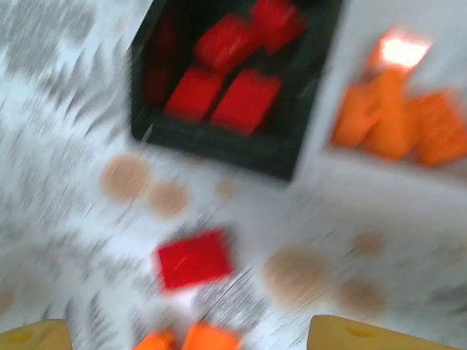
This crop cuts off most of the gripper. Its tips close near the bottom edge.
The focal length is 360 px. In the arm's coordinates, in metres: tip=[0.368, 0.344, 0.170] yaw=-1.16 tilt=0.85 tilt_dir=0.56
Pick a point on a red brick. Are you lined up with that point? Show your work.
Red brick: at (193, 259)
Going straight down, the gripper lands at: (225, 341)
Error right in the image ≈ -0.017 m
Error up in the image ≈ 0.050 m
Image right, in the arm's axes = (cos(yaw), sin(yaw)) = (cos(-1.16), sin(-1.16)) = (0.399, -0.917)
Image up, in the arm's axes = (-sin(yaw), cos(yaw)) = (0.917, 0.399)
Move = error right × image right + error up × image up = -0.017 × (0.399, -0.917) + 0.050 × (0.917, 0.399) = (0.039, 0.036) m
Goal = tip + move = (0.368, 0.344) + (0.039, 0.036) = (0.407, 0.380) m
Distance to move = √(0.039² + 0.036²) = 0.053 m
Lined up (within 0.02 m)? 0.053 ≥ 0.02, so no
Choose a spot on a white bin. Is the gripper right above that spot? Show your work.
White bin: at (442, 13)
Going straight down, the gripper lands at: (225, 341)
Error right in the image ≈ 0.188 m
Error up in the image ≈ 0.242 m
Image right, in the arm's axes = (cos(yaw), sin(yaw)) = (cos(-1.16), sin(-1.16)) = (0.399, -0.917)
Image up, in the arm's axes = (-sin(yaw), cos(yaw)) = (0.917, 0.399)
Move = error right × image right + error up × image up = 0.188 × (0.399, -0.917) + 0.242 × (0.917, 0.399) = (0.297, -0.076) m
Goal = tip + move = (0.368, 0.344) + (0.297, -0.076) = (0.665, 0.268) m
Distance to move = √(0.297² + (-0.076)²) = 0.307 m
Lined up (within 0.02 m)? 0.307 ≥ 0.02, so no
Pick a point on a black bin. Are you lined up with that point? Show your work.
Black bin: at (210, 145)
Going straight down, the gripper lands at: (225, 341)
Error right in the image ≈ -0.002 m
Error up in the image ≈ 0.122 m
Image right, in the arm's axes = (cos(yaw), sin(yaw)) = (cos(-1.16), sin(-1.16)) = (0.399, -0.917)
Image up, in the arm's axes = (-sin(yaw), cos(yaw)) = (0.917, 0.399)
Move = error right × image right + error up × image up = -0.002 × (0.399, -0.917) + 0.122 × (0.917, 0.399) = (0.111, 0.051) m
Goal = tip + move = (0.368, 0.344) + (0.111, 0.051) = (0.479, 0.395) m
Distance to move = √(0.111² + 0.051²) = 0.122 m
Lined up (within 0.02 m)? 0.122 ≥ 0.02, so no
